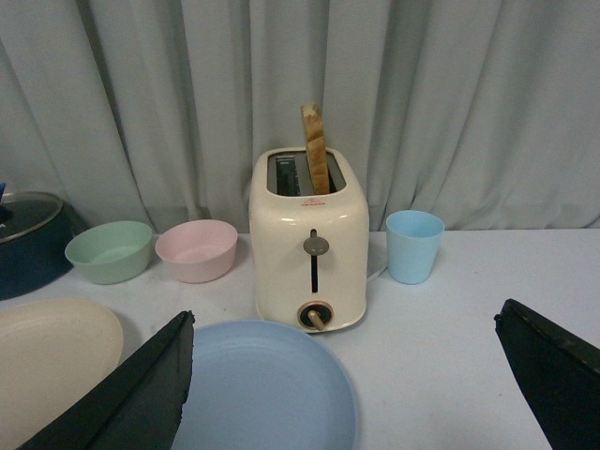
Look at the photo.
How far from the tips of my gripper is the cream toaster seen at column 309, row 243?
258 millimetres
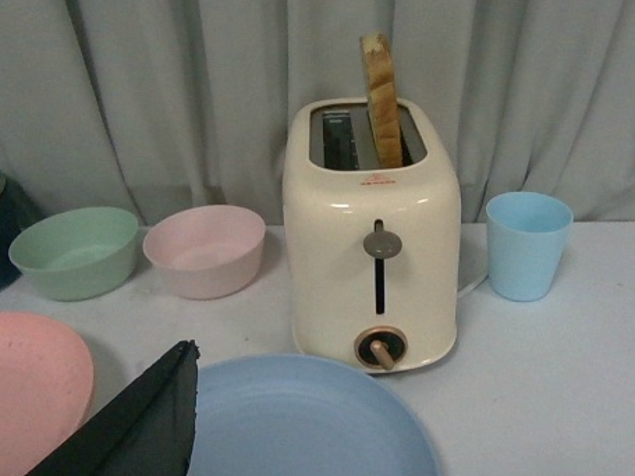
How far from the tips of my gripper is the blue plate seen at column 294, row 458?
310 millimetres
